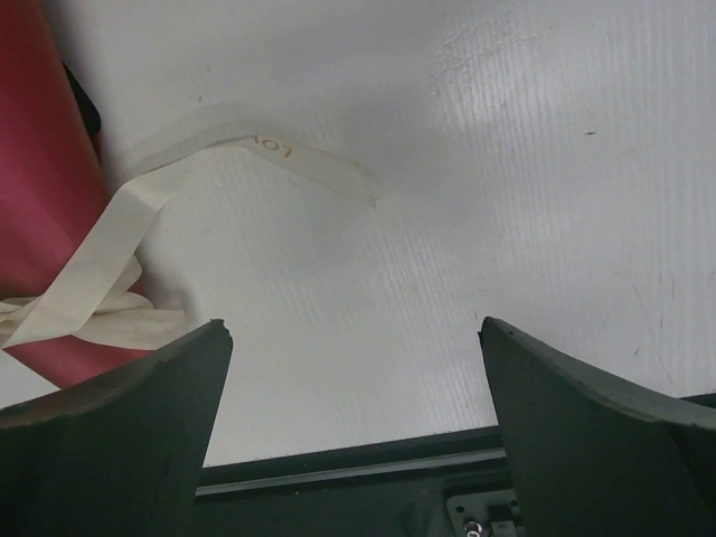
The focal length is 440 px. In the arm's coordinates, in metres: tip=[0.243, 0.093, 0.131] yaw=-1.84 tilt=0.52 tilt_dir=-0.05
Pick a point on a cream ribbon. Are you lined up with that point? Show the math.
Cream ribbon: at (87, 302)
Spot straight below the gripper: (382, 231)
Gap right in the image ≈ -0.161 m
Gap up in the image ≈ -0.032 m
Image right, in the arm's axes = (cos(yaw), sin(yaw)) = (cos(-1.84), sin(-1.84)) = (-0.266, -0.964)
Image up, in the arm's axes = (-sin(yaw), cos(yaw)) = (0.964, -0.266)
Move = gap right * image right + gap up * image up = -0.161 * (-0.266, -0.964) + (-0.032) * (0.964, -0.266) = (0.012, 0.164) m
Goal = tip + move = (0.243, 0.093) + (0.012, 0.164) = (0.255, 0.257) m
Length of the move = sqrt(0.012^2 + 0.164^2) = 0.164 m
Lined up (within 0.02 m)? 0.164 >= 0.02, so no
